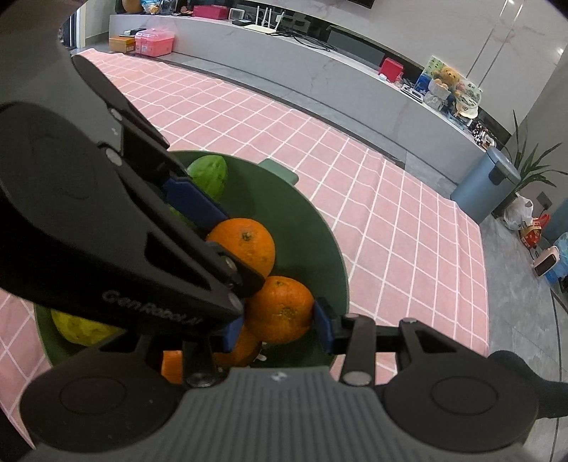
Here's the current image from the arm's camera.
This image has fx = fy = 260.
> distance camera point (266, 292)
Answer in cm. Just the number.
14
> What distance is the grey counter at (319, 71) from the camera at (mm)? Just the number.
1324
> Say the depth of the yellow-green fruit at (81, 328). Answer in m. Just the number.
0.10
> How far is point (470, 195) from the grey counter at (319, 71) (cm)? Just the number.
109
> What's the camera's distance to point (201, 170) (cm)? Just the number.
17
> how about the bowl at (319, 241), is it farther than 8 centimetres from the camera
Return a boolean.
true
